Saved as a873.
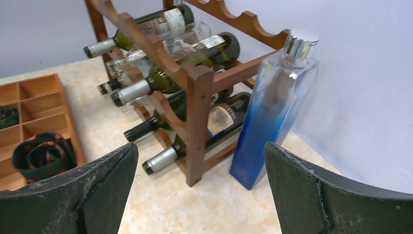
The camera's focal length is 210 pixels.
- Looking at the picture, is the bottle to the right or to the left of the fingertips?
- Right.
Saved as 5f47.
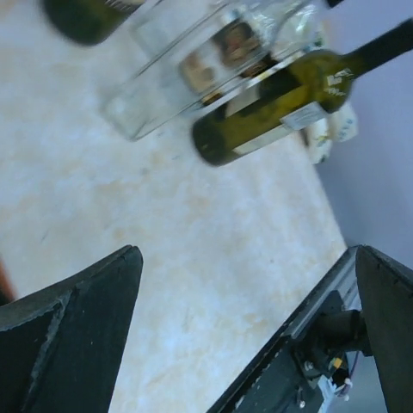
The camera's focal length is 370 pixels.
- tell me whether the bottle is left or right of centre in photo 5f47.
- Right.
